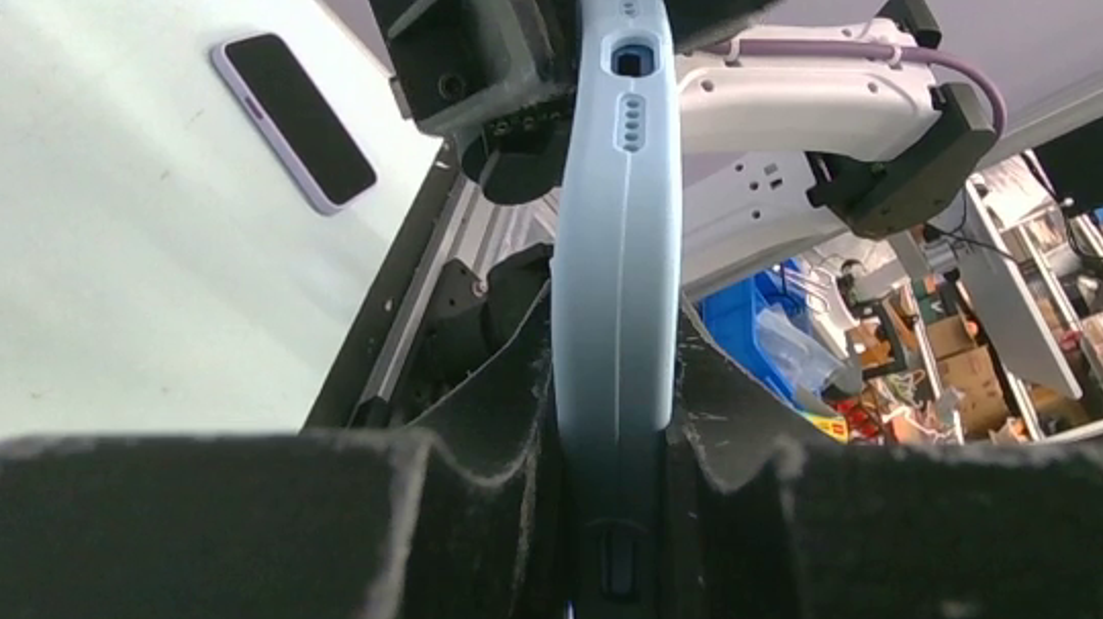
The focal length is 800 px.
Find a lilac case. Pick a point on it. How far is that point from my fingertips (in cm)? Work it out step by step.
Where the fingertips would meet: at (614, 293), depth ≈ 14.9 cm
Lilac case: at (297, 119), depth ≈ 62.1 cm
Forward = object depth − fingertip depth = 62.1 − 14.9 = 47.2 cm
Right of the fingertips ≈ -25.4 cm
Down from the fingertips ≈ -7.9 cm
Total distance = √(forward² + right² + down²) = √(47.2² + (-25.4)² + (-7.9)²) = 54.2 cm
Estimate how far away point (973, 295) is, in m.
1.10
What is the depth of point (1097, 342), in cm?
383.0
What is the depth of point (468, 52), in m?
0.16
